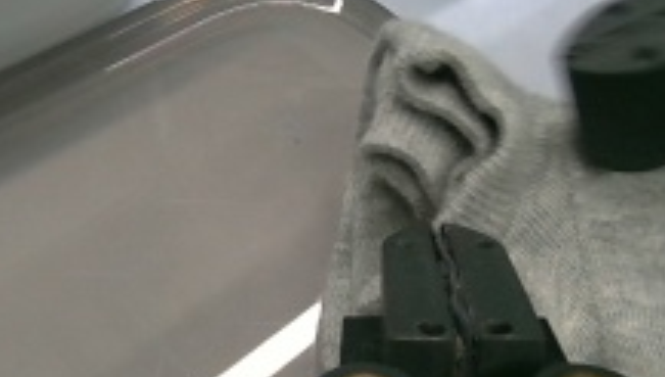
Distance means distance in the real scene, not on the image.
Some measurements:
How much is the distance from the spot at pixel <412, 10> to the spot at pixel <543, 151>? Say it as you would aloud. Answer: ten centimetres
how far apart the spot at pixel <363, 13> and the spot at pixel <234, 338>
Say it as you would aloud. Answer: ten centimetres
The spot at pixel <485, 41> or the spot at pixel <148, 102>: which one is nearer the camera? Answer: the spot at pixel <148, 102>
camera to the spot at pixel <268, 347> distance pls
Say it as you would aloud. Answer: thirteen centimetres
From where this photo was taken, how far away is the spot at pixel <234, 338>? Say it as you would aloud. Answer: thirteen centimetres
